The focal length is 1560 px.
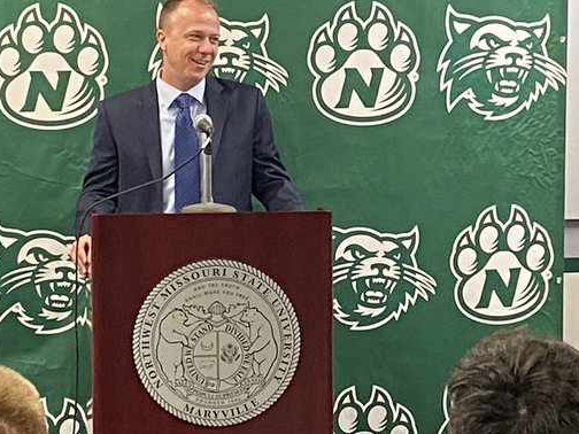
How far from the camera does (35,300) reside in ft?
17.3

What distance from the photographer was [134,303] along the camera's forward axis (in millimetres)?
3854

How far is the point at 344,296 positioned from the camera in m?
5.36

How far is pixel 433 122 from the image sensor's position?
5.35 meters

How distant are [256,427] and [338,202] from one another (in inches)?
62.2

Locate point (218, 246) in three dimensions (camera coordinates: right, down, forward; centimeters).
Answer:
(-17, 7, 386)

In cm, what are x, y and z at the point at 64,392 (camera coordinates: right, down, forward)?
(-76, 59, 529)

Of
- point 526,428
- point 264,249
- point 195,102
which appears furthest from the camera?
point 195,102

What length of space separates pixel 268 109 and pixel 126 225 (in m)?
1.47

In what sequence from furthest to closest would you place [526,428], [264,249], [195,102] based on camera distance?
[195,102] > [264,249] > [526,428]

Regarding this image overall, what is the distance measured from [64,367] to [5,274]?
0.37 meters

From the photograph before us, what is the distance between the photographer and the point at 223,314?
12.7 ft

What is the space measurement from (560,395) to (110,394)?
227 cm

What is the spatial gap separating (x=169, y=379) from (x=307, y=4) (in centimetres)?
185

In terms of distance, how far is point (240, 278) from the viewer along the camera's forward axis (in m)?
3.87

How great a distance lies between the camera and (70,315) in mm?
5285

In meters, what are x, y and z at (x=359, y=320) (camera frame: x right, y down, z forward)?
(0.24, 0.36, 5.37)

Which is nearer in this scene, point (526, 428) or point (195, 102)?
point (526, 428)

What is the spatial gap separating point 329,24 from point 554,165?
92 cm

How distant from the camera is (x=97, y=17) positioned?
5238 millimetres

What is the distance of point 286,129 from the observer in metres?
5.31

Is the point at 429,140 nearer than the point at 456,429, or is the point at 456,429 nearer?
the point at 456,429

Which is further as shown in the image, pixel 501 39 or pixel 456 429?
pixel 501 39
